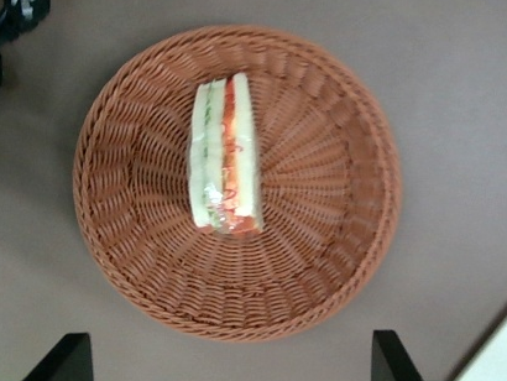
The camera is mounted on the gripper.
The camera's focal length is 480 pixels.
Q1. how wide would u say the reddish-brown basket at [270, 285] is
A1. 291mm

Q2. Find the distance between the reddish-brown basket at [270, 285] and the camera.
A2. 493mm

